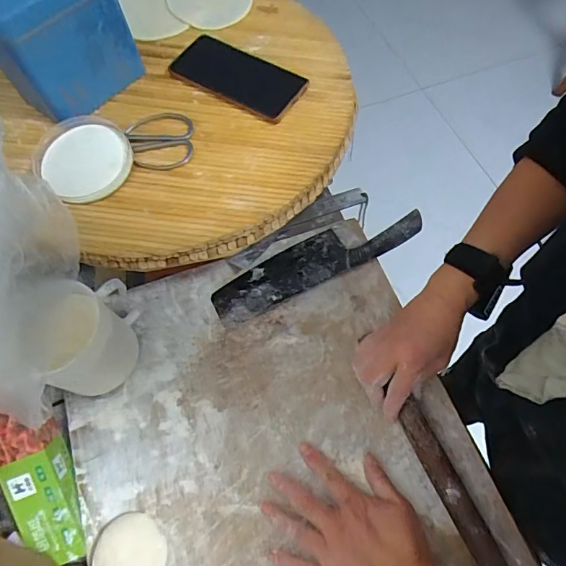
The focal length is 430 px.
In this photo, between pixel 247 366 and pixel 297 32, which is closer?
pixel 247 366

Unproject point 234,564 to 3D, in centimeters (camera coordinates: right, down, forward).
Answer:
(-4.4, 26.2, 42.2)

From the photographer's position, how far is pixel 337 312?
1.712 ft

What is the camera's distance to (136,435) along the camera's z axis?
18.82 inches

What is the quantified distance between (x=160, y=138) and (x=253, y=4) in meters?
0.255

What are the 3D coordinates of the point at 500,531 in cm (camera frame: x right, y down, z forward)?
(21.0, 23.8, 41.4)

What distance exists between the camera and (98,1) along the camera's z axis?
453mm

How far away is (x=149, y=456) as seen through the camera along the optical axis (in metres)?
0.467

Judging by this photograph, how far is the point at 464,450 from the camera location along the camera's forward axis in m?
0.448

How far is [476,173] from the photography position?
1.800m

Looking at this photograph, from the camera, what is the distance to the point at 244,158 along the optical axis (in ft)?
1.595

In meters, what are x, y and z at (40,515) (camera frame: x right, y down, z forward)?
(-0.223, 0.214, 0.432)

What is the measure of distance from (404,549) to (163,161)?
0.450 m

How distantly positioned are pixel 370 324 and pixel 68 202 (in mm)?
352

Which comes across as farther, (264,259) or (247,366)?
(264,259)

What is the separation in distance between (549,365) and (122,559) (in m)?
0.402

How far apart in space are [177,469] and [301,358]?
0.551 ft

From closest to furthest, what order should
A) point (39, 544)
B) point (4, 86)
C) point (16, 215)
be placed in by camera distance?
1. point (16, 215)
2. point (39, 544)
3. point (4, 86)

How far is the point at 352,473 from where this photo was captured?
1.450 feet

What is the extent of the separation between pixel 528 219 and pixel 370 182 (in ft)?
4.437

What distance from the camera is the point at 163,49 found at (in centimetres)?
55.8

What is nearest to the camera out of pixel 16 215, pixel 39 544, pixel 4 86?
pixel 16 215

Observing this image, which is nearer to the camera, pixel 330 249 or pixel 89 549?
pixel 89 549
